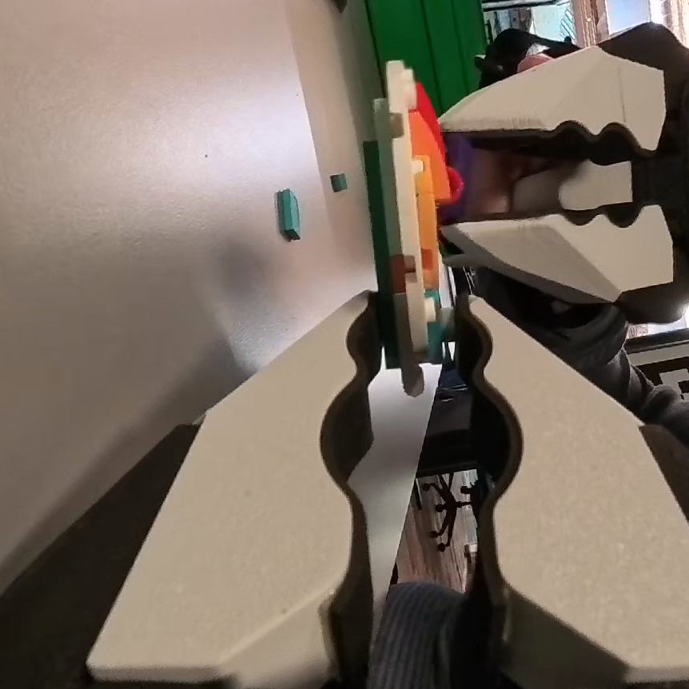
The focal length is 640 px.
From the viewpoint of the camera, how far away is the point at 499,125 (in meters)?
0.142

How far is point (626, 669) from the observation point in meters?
0.059

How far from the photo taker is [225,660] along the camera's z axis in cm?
6.5

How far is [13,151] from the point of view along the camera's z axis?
0.104 m

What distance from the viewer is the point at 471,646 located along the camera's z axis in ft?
0.725

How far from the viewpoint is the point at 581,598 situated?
66mm

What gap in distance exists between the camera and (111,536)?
81mm

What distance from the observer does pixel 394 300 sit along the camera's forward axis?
0.398 ft

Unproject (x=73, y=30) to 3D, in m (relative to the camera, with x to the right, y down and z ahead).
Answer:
(-0.047, -0.056, 0.126)

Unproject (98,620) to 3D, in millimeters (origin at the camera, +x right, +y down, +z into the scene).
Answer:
(-25, 29, 71)

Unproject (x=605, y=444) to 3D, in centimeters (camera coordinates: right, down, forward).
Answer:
(3.8, 1.4, 8.7)

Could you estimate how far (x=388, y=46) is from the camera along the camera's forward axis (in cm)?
59.9
